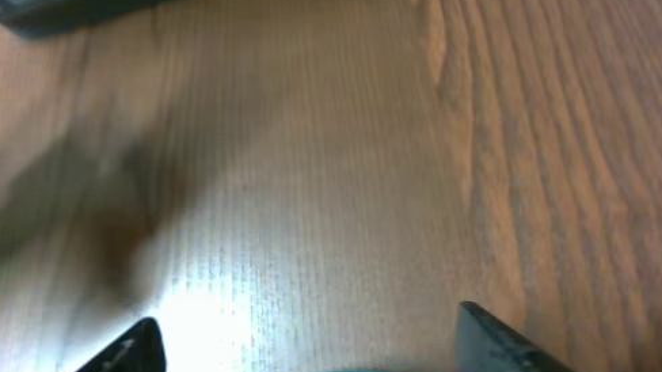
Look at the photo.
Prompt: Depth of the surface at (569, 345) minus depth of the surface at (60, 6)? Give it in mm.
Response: Looks like -115 millimeters.

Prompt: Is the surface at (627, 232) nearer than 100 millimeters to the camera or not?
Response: no

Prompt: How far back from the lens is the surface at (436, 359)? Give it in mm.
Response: Roughly 207 millimeters from the viewpoint.

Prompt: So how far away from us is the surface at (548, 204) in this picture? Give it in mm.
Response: Its depth is about 220 millimeters.

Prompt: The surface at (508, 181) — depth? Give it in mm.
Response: Around 227 millimeters.

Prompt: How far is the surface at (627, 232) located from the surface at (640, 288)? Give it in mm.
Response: I get 25 millimeters.

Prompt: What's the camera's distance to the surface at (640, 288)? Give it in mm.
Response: It's roughly 201 millimeters from the lens.

